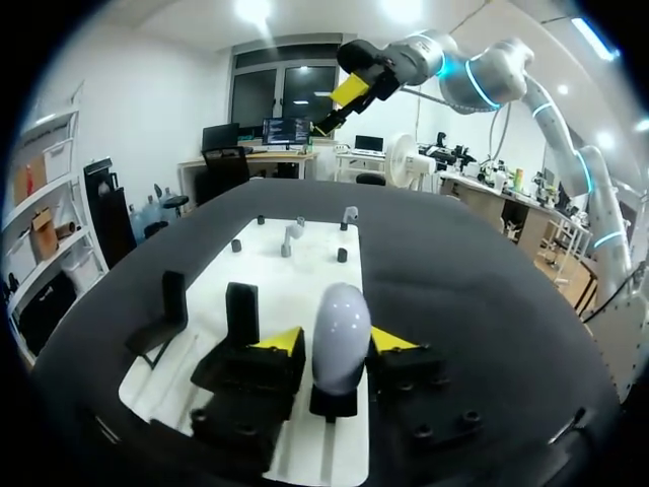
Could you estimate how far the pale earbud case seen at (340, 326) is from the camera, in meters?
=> Roughly 0.08 meters from the viewpoint.
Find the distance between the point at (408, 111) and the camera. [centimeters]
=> About 226 centimeters.
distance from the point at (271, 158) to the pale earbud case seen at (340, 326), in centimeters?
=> About 218 centimeters.
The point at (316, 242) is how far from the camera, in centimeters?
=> I'd say 26 centimeters.
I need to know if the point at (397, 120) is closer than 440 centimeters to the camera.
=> Yes.
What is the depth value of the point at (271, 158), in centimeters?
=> It's roughly 195 centimeters from the lens.
